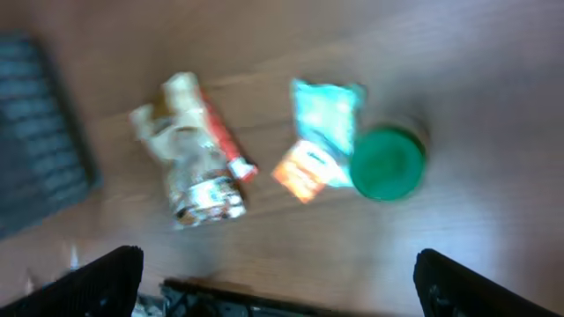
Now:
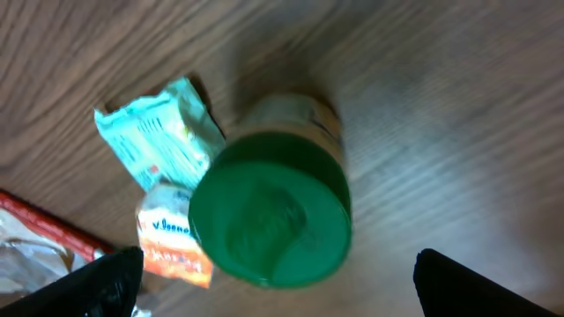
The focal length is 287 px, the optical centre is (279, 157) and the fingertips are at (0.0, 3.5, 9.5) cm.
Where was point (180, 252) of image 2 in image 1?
[308, 172]
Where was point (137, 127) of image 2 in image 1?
[323, 98]
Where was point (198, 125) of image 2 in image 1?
[357, 112]
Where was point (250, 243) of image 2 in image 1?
[371, 169]
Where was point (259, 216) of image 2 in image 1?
[384, 159]
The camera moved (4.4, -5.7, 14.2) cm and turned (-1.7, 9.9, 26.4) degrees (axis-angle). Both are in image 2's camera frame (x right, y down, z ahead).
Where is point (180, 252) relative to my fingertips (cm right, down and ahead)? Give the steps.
In image 1: (308, 172)
Lens distortion: small
With the camera's turn undone = (308, 172) rotated by (1.7, -9.9, -26.4) degrees = (262, 161)
Shift in y = 161 − 252 = -91 px
Pixels from centre = 161 − 157 = 4 px
Depth = (focal length × move down − pixels from centre × move ahead) ÷ shift = (287 × (-5.7) − 4 × 14.2) ÷ (-91) = (-1635.9 − 56.8) ÷ (-91) = -1692.7 ÷ (-91) = 18.6 cm
Right of the camera = (x − centre x) × depth ÷ focal length = (180 − 279) × 18.6 ÷ 287 = -6.4 cm
Down from the camera = (y − centre y) × depth ÷ focal length = (252 − 157) × 18.6 ÷ 287 = 6.2 cm
From the fingertips = (right, down, depth) − fingertips = (-6.4, 6.2, 18.6) − (0.0, 3.5, 9.5) = (-6.4, 2.7, 9.1) cm
Between the fingers? no
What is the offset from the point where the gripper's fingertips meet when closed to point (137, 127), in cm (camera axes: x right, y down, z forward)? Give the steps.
In image 1: (323, 98)
Lens distortion: small
With the camera's turn undone = (323, 98) rotated by (1.7, -9.9, -26.4) degrees = (242, 87)
Shift in x = 242 − 137 = 105 px
Pixels from centre = 242 − 279 = -37 px
Depth = (focal length × move right − pixels from centre × move ahead) ÷ shift = (287 × 4.4 − (-37) × 14.2) ÷ 105 = (1262.8 − (-525.4)) ÷ 105 = 1788.2 ÷ 105 = 17.0 cm
Right of the camera = (x − centre x) × depth ÷ focal length = (137 − 279) × 17.0 ÷ 287 = -8.4 cm
Down from the camera = (y − centre y) × depth ÷ focal length = (127 − 157) × 17.0 ÷ 287 = -1.8 cm
From the fingertips = (right, down, depth) − fingertips = (-8.4, -1.8, 17.0) − (0.0, 3.5, 9.5) = (-8.4, -5.3, 7.5) cm
Between the fingers? no
